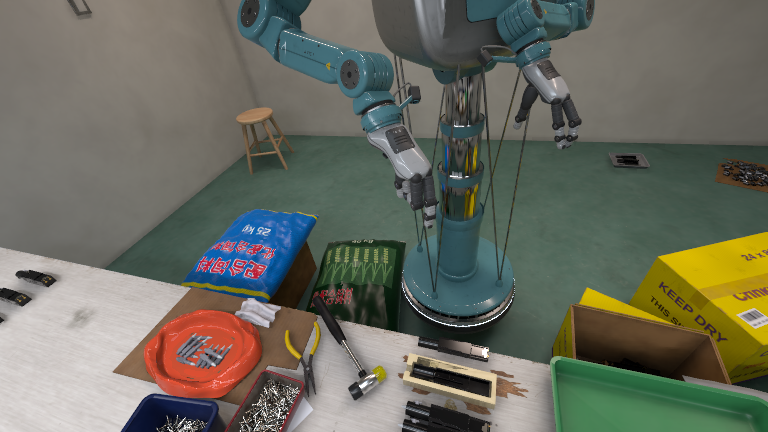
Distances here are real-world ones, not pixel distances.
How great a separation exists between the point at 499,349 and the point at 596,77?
2012mm

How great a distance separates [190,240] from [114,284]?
4.727 feet

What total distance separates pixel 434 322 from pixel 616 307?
640 millimetres

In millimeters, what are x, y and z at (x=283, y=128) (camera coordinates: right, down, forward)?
(-1032, -899, 3243)

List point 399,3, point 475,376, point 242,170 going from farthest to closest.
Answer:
point 242,170
point 399,3
point 475,376

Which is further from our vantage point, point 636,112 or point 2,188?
point 636,112

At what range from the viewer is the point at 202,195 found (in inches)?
99.93

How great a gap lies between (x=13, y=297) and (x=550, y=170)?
2594 millimetres

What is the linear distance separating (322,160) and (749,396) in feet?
8.68

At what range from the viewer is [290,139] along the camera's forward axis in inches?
125.30

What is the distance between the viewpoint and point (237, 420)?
500mm

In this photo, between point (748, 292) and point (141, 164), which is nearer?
point (748, 292)

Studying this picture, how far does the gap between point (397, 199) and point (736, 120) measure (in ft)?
7.62

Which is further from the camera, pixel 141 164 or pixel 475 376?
pixel 141 164

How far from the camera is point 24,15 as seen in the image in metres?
1.55

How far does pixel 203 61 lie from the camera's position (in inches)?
99.08

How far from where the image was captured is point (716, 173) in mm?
1989

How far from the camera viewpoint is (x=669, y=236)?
1645 millimetres

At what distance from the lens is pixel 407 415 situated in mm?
492

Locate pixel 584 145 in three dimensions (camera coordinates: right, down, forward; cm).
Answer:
(154.3, -54.3, 243.0)

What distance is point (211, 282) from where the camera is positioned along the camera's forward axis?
124.1 centimetres

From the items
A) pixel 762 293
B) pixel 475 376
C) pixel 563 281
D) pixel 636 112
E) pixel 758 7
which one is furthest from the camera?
pixel 636 112

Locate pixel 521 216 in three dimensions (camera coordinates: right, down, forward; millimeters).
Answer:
(827, 3, 1898)
